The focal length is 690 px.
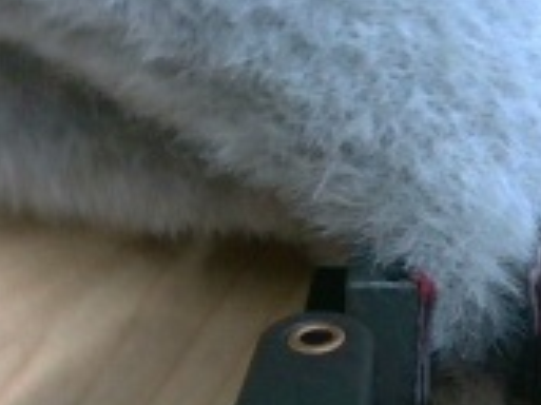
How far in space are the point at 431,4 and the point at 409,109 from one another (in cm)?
1.2

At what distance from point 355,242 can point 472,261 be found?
0.049 ft

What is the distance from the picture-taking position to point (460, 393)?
88mm

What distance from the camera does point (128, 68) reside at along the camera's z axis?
3.31 inches

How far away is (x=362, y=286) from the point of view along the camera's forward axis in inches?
3.23

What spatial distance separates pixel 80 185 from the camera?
99 millimetres

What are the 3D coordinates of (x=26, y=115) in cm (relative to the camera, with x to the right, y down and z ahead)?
(-3.1, -1.1, 9.7)

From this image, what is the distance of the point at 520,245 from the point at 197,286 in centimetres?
6.2

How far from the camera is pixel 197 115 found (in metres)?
0.085

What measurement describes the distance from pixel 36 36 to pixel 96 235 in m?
0.047

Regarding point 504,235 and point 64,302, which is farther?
point 64,302

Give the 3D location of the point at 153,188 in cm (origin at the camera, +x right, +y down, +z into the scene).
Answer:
(-1.6, -0.2, 9.9)

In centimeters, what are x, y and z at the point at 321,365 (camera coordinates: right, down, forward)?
(0.5, 1.6, 6.8)

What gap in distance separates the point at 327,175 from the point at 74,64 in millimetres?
33

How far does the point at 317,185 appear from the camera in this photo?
8.5 cm

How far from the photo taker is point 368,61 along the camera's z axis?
0.255ft

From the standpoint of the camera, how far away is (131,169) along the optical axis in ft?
0.321

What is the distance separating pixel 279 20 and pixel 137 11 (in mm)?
16

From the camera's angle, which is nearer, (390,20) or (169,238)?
(390,20)

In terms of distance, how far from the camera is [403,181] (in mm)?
80

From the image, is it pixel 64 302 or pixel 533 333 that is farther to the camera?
pixel 64 302
